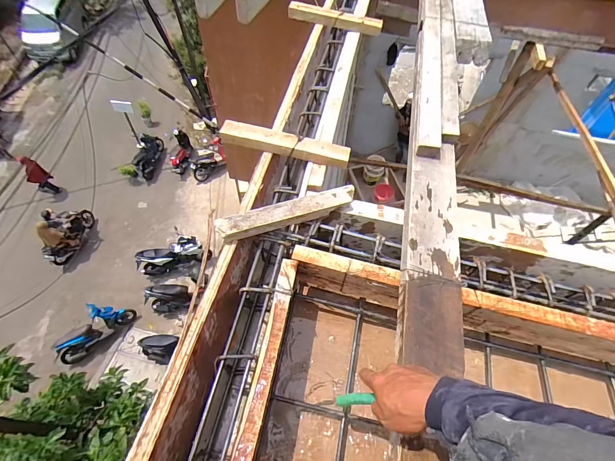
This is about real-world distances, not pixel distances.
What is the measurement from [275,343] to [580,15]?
2246 mm

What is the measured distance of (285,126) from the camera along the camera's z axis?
97.6 cm

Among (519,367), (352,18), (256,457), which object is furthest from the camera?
(352,18)

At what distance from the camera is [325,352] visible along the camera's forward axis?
79.6cm

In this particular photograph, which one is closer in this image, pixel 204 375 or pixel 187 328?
pixel 187 328

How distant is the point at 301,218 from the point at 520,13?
6.190ft

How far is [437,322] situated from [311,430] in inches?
14.66

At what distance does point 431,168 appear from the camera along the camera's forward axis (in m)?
0.811

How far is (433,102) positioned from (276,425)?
913 mm

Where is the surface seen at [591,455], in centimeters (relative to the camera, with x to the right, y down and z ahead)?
(12.1, 9.6, 13.6)

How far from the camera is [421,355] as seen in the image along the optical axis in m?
0.563

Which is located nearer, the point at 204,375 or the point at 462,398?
the point at 462,398

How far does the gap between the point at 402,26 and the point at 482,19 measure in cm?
94.2

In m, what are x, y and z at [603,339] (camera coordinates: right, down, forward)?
(0.598, 0.220, 0.647)

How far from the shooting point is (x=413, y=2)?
69.92 inches

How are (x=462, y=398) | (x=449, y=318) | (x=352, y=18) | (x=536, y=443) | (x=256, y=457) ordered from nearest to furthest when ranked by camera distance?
1. (x=536, y=443)
2. (x=462, y=398)
3. (x=449, y=318)
4. (x=256, y=457)
5. (x=352, y=18)

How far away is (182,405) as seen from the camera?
0.603m

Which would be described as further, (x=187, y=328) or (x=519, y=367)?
(x=519, y=367)

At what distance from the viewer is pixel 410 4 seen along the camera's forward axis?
5.887 feet

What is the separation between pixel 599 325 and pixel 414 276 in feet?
1.308

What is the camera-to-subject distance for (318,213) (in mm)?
766

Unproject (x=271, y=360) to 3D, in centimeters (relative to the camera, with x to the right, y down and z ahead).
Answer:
(-6.7, 24.5, 60.2)

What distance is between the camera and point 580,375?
2.567ft
